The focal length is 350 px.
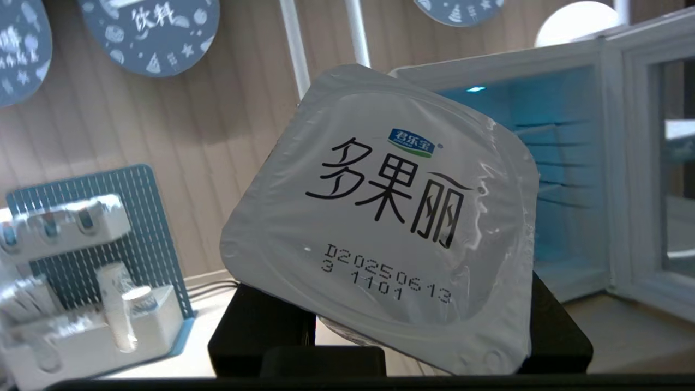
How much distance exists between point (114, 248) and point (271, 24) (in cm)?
71.8

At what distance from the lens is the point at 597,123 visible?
60.1 cm

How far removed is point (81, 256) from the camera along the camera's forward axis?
2.606ft

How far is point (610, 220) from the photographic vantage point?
24.40 inches

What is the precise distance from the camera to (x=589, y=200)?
0.649 m

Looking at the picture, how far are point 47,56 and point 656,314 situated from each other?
1.459 meters

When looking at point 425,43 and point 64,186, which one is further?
point 425,43

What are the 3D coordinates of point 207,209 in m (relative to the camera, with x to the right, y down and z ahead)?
(-0.433, 0.044, 1.091)

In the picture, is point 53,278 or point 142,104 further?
point 142,104

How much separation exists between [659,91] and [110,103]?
1237 mm

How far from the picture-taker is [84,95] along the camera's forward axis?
98.8 centimetres

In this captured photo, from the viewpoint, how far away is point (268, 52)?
1.024 meters

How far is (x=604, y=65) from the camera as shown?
0.568 m

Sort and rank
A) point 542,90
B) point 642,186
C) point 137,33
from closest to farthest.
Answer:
point 642,186 → point 542,90 → point 137,33

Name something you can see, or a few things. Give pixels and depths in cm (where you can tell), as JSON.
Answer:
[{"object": "mini fridge", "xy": [573, 163], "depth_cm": 66.2}, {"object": "sealed white cup", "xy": [379, 212]}]

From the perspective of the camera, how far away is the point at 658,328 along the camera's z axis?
55.8 centimetres

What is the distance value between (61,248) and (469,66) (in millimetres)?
825

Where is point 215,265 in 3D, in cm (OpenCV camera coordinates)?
(-42.0, 22.4, 112.7)
